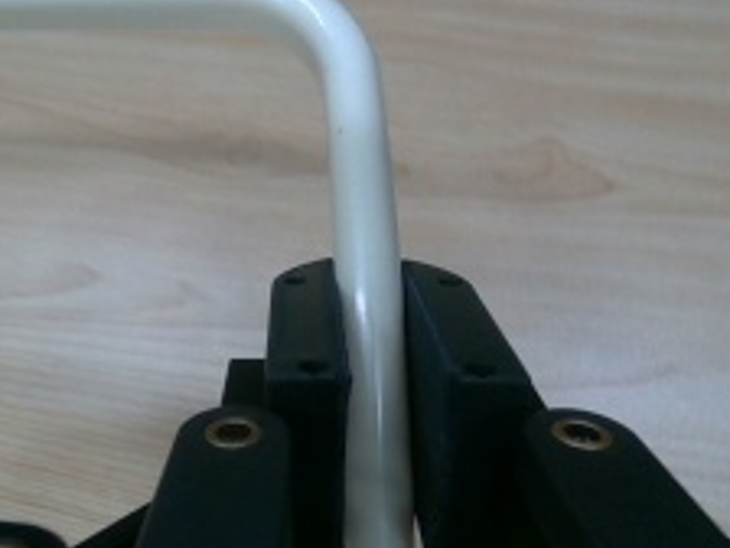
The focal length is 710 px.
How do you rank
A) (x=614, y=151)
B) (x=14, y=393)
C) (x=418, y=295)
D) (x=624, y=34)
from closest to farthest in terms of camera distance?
(x=418, y=295) < (x=14, y=393) < (x=614, y=151) < (x=624, y=34)

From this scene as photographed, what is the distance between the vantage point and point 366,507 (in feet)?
0.278

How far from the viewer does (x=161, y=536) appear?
0.055m

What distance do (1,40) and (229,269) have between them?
0.153 meters

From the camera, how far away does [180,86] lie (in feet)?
0.883

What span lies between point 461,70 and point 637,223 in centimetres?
8.5

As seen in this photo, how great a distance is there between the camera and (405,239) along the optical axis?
236 millimetres

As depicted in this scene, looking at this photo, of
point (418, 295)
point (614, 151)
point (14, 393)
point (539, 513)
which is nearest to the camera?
point (539, 513)

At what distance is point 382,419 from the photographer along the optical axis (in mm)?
89

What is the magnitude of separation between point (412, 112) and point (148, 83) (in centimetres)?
10.3

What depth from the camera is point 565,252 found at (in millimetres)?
233

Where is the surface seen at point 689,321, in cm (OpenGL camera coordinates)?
(9.6, -1.4, -22.1)

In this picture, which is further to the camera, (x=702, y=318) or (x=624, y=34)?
(x=624, y=34)

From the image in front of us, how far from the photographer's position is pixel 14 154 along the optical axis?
10.06 inches

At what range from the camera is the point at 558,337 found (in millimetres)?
219

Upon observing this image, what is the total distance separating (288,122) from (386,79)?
4.1 centimetres

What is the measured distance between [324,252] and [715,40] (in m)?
0.166

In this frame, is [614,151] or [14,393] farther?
[614,151]

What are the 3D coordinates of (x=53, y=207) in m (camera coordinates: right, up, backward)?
(-0.111, 0.024, -0.244)

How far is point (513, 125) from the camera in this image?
10.13 inches

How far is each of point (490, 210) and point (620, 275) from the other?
0.148 feet

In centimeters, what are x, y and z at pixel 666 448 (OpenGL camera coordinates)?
(8.3, -4.8, -20.3)

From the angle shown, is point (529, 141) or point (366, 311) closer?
point (366, 311)
